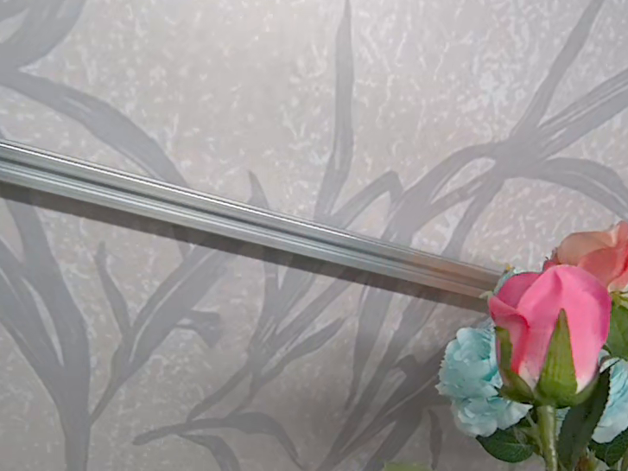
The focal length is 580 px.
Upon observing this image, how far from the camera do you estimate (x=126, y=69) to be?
1.774ft

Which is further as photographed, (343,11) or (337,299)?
(337,299)

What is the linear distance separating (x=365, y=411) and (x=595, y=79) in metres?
0.426

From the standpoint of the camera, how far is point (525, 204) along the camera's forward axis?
0.698m

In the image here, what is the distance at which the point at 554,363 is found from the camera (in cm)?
25.6

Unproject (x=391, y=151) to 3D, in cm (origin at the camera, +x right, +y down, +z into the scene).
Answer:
(7.8, -7.6, 63.6)

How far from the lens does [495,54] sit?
645mm

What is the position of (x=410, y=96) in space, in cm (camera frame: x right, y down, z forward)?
(9.5, -12.5, 62.9)

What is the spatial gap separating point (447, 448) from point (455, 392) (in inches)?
15.01

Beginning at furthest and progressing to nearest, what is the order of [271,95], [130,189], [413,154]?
[413,154] → [271,95] → [130,189]

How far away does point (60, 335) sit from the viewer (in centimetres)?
56.8

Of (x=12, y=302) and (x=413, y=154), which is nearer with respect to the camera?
(x=12, y=302)

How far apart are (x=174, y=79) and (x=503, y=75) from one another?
33.8 cm

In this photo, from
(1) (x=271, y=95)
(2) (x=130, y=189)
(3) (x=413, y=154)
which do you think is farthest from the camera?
(3) (x=413, y=154)

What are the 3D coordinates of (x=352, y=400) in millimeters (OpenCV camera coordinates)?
(46, 190, 689)

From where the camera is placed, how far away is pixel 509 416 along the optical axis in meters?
0.387

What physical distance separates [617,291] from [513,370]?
30.9cm

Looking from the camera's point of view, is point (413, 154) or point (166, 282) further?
point (413, 154)

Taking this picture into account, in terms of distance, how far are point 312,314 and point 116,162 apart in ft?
0.834

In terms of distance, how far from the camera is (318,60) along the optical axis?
59.2 cm

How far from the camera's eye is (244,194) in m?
0.597

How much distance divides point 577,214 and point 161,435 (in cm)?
54.1

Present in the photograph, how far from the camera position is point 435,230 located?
0.672m
